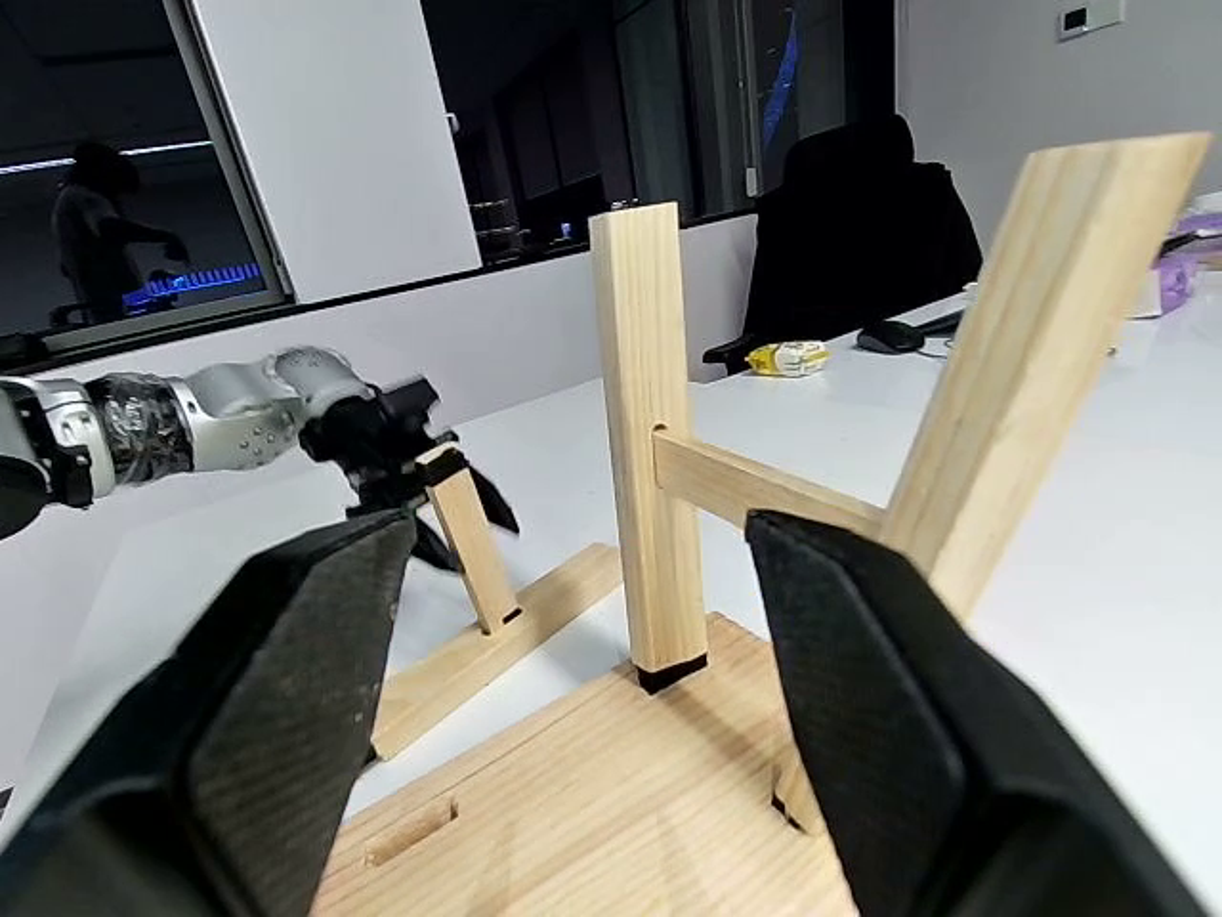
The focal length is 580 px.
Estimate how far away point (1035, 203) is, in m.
0.118
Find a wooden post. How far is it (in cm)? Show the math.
Pixel: (638, 276)
Opposite edges: (633, 211), (666, 687)
Span in the image = sqrt((666 - 633)**2 + (687 - 211)**2) = 477 px
Real span ~ 21.5 cm
Distance = focal length * real span / span in the image = 580 * 21.5 / 477 = 26.1 cm
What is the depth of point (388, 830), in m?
0.238
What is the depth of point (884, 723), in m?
0.062
